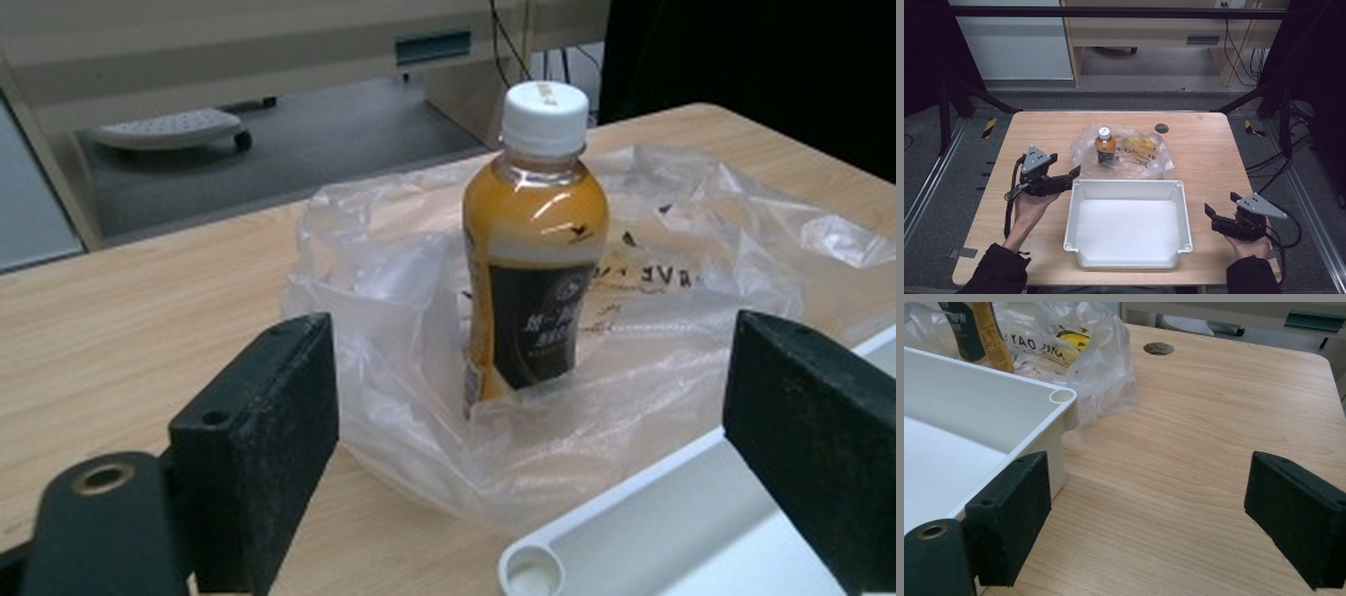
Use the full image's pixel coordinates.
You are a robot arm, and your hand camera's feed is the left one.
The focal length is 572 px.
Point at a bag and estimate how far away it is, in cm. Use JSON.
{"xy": [728, 247], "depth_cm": 35.0}
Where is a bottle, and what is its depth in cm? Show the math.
Location: (537, 247)
Endpoints: (466, 249), (603, 246)
Size in the image = sqrt((603 - 466)^2 + (249 - 246)^2) = 137 px
Actual size: about 5.3 cm
Depth = focal length * actual size / size in the image = 572 * 5.3 / 137 = 22.1 cm
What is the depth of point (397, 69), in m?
1.47
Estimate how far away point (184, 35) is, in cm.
118.9
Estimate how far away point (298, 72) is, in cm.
135.5
